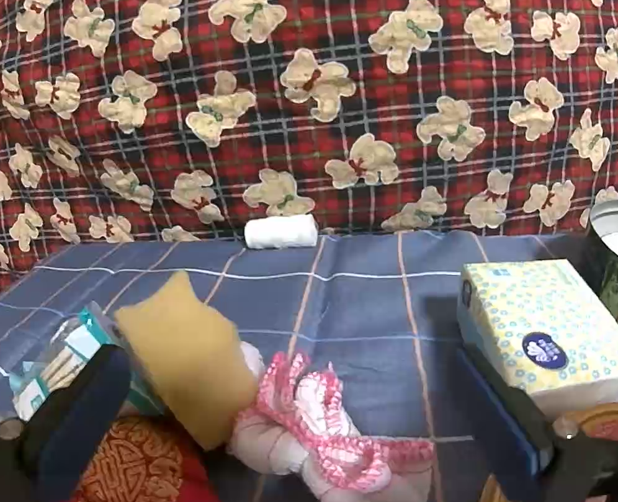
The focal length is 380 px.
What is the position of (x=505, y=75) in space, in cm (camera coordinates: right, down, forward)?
(21.0, -18.2, 33.0)

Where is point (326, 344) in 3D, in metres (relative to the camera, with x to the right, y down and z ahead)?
(0.013, 0.067, 0.269)

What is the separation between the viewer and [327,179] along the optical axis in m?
0.399

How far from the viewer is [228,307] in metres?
0.320

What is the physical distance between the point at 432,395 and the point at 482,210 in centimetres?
27.4

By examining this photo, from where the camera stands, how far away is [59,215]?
0.475 metres

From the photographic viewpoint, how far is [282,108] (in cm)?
36.2

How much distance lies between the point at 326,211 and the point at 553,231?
11.89 inches

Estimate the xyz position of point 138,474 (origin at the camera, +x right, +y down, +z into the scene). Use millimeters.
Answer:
(-75, 101, 136)

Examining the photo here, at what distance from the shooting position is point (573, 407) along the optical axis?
0.146m

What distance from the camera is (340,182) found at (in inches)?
15.79

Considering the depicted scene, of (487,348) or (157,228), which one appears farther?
(157,228)

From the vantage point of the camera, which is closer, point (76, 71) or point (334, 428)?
point (334, 428)

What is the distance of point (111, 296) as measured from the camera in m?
0.339

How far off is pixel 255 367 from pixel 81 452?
13.5cm

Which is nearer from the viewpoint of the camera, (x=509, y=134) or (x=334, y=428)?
(x=334, y=428)

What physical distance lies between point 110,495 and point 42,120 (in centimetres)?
44.8

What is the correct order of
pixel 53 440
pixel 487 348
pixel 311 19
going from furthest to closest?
1. pixel 311 19
2. pixel 487 348
3. pixel 53 440

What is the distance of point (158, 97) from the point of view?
1.187 feet

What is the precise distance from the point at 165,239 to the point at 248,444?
37.3cm

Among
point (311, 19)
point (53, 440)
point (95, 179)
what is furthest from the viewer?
point (95, 179)

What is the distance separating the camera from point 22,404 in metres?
0.157

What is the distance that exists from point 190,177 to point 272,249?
124mm
